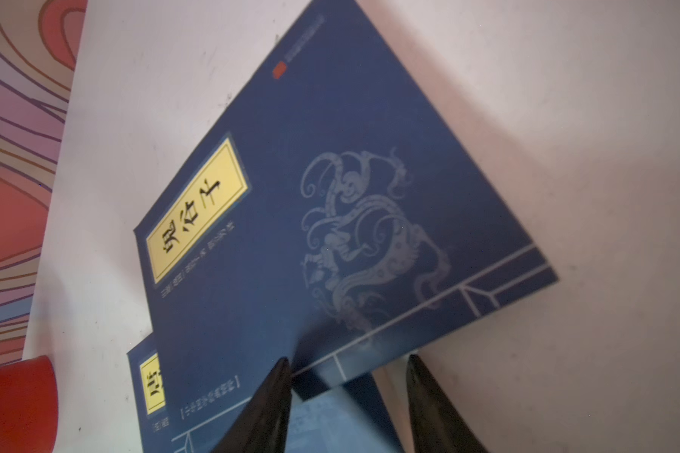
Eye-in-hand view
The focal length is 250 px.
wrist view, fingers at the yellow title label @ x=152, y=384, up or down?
I'd say down.
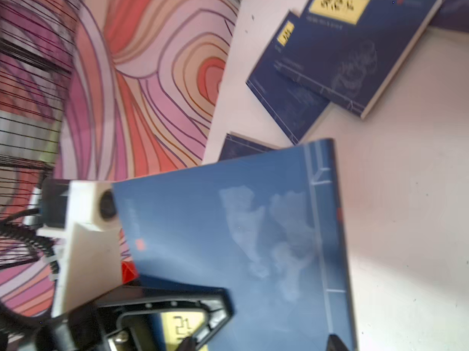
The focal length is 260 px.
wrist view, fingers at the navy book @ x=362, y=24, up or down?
I'd say up.
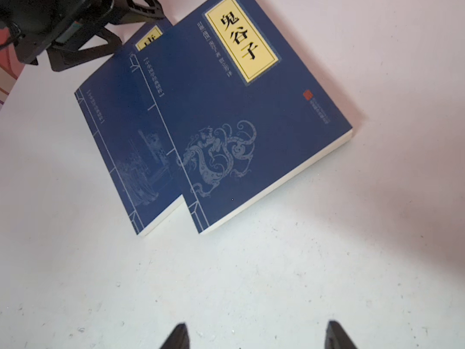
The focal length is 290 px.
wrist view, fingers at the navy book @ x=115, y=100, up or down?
I'd say up.
